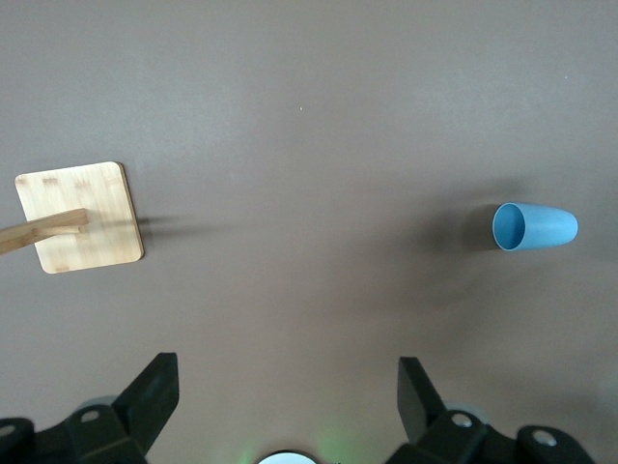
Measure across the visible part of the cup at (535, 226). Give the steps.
True size ≈ 7.1 cm
Opposite edges: (535, 204), (535, 248)
Size in pixels = 248 - 204 = 44 px
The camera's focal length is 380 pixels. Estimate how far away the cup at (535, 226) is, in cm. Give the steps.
Depth = focal length × true size / size in pixels = 380 × 7.1 / 44 = 61.3 cm
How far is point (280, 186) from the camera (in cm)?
60.1
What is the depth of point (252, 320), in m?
0.649
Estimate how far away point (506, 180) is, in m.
0.624
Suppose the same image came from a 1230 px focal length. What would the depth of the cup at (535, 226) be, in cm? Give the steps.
Depth = focal length × true size / size in pixels = 1230 × 7.1 / 44 = 198.5 cm
